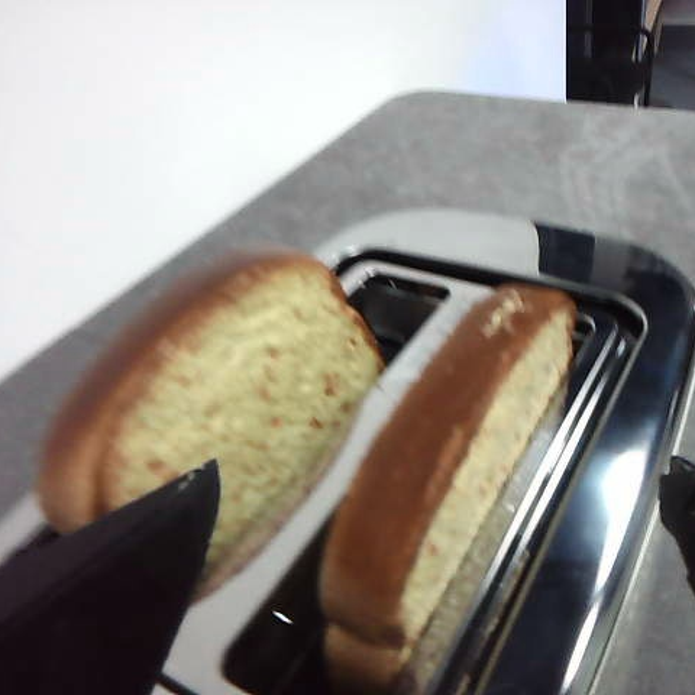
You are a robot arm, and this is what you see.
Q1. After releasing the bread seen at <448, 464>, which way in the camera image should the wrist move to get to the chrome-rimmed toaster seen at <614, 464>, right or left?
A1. right

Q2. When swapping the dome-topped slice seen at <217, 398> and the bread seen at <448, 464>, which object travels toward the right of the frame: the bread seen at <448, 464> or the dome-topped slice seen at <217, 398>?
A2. the dome-topped slice

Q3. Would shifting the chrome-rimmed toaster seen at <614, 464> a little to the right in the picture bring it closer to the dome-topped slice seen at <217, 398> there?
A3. no

